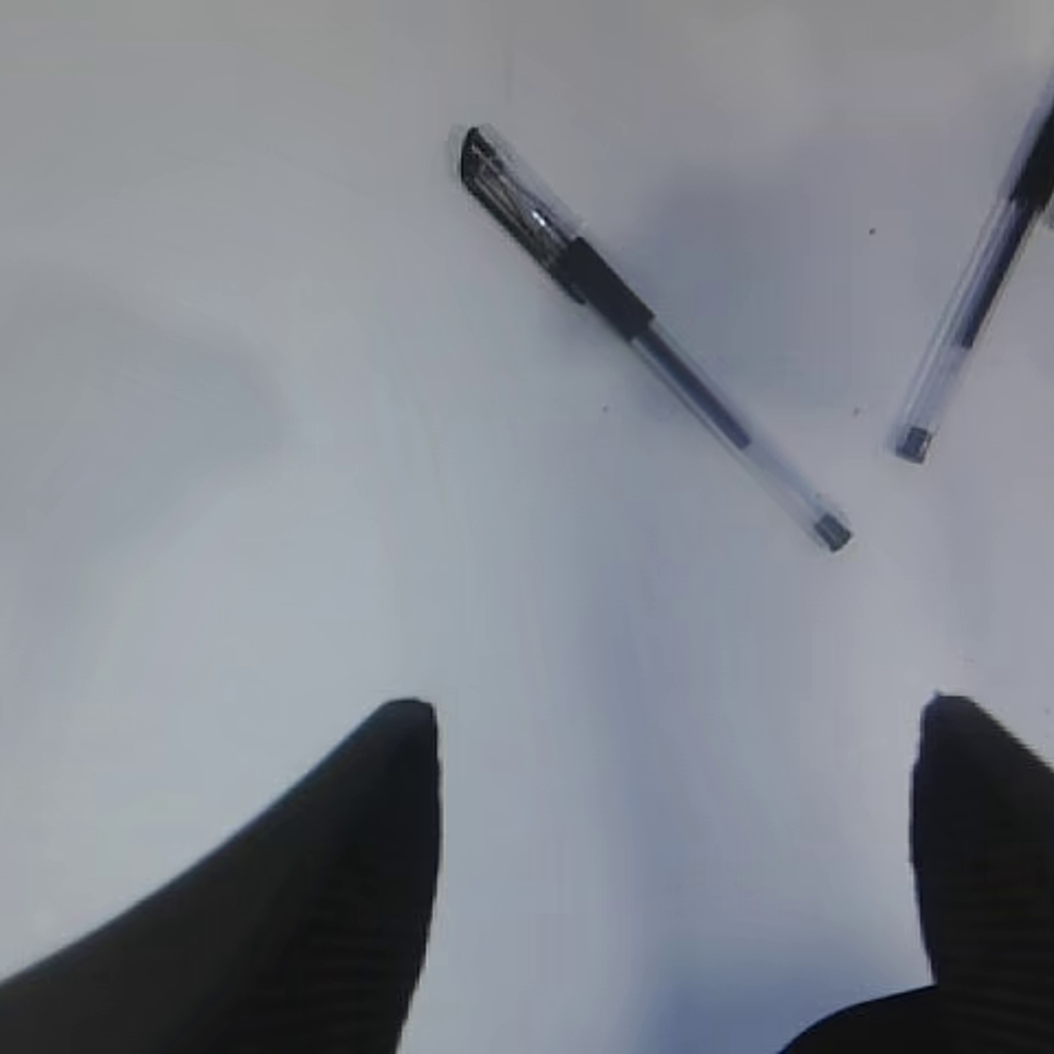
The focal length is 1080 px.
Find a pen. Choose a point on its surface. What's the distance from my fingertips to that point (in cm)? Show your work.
Where the fingertips would meet: pixel (680, 774), depth ≈ 12.0 cm
Pen: pixel (495, 174), depth ≈ 28.9 cm
Ahead = object depth − fingertip depth = 28.9 − 12.0 = 16.9 cm
Right of the fingertips ≈ -4.6 cm
Down from the fingertips ≈ -11.6 cm
Total distance = √(ahead² + right² + down²) = √(16.9² + (-4.6)² + (-11.6)²) = 21.0 cm
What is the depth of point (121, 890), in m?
0.277
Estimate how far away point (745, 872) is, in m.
0.307
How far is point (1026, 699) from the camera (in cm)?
32.3
